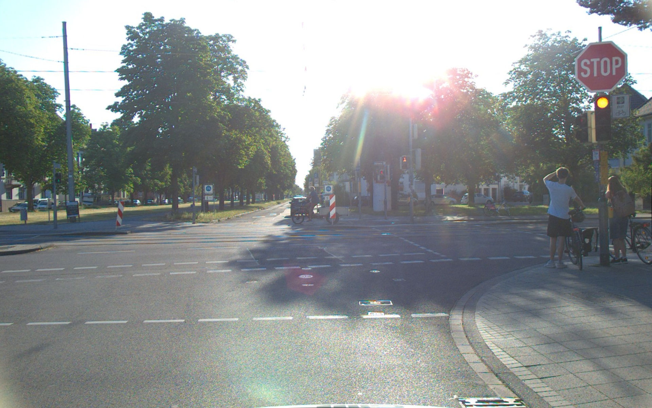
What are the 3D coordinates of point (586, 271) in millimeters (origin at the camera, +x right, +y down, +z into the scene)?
(4540, 1205, 9763)

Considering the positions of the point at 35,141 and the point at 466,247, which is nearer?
the point at 466,247

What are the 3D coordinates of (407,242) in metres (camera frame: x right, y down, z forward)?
(2.25, 1.18, 16.21)

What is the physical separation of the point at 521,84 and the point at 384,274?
29945 mm

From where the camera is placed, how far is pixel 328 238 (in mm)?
18139

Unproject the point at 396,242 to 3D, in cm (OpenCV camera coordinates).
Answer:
(195, 119, 1638)

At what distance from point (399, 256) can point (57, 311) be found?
7753mm

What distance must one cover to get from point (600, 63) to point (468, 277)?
458 cm

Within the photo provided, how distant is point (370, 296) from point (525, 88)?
31.9 metres

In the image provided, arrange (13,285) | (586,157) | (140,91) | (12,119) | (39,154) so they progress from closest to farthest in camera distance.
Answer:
(13,285) < (586,157) < (140,91) < (12,119) < (39,154)

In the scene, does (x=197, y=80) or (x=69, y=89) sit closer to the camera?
(x=69, y=89)

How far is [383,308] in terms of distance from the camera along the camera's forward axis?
298 inches

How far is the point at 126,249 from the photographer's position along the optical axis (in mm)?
15735

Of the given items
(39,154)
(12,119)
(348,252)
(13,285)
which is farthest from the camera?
(39,154)

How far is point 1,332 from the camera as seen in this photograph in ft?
21.1

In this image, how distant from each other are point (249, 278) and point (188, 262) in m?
2.93

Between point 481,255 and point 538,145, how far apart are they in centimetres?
2342

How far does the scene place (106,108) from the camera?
118ft

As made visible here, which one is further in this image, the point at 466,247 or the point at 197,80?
the point at 197,80

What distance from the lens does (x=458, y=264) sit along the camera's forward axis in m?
11.7

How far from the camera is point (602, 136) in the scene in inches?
1312

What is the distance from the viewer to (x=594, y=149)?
33421 millimetres

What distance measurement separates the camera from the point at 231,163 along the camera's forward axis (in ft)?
196
